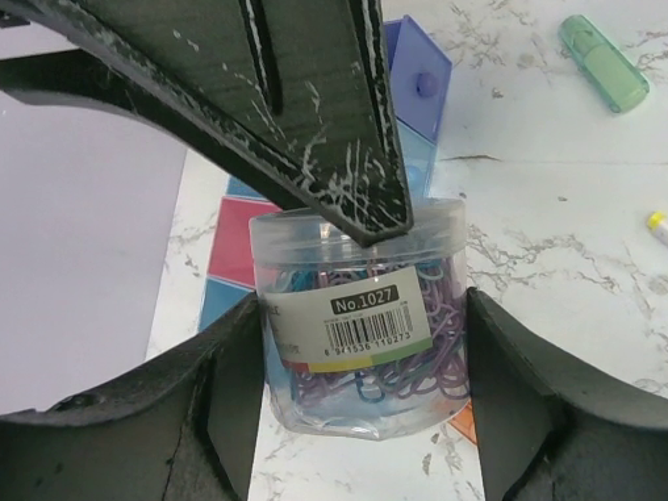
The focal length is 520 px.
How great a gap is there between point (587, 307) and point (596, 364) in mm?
38

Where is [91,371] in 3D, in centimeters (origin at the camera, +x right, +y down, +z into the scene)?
(-27.1, 13.5, 60.1)

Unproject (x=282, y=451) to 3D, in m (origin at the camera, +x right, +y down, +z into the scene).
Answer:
(-0.048, 0.188, 0.490)

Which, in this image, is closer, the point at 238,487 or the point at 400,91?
the point at 238,487

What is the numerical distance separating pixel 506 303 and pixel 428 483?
0.152 m

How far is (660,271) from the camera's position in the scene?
0.311 meters

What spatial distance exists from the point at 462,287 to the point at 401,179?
4.2 centimetres

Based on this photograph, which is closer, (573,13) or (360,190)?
(360,190)

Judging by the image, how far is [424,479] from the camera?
0.395 m

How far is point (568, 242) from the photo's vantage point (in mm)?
350

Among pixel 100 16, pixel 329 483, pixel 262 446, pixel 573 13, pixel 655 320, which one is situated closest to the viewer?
pixel 100 16

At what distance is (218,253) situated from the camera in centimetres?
48.3

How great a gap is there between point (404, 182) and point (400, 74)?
29.5 centimetres

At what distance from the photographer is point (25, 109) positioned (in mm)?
518

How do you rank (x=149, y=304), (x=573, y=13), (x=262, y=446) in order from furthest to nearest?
(x=149, y=304) → (x=262, y=446) → (x=573, y=13)

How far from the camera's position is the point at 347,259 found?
11.7cm

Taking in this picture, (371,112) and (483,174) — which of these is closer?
(371,112)

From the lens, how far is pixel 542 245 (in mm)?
361

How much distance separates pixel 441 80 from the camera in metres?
0.418

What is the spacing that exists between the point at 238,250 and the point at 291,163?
407 mm

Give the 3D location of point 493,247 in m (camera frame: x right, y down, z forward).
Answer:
(0.121, -0.002, 0.384)

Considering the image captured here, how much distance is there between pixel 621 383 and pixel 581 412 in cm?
2.1

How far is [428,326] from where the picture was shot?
4.77 inches
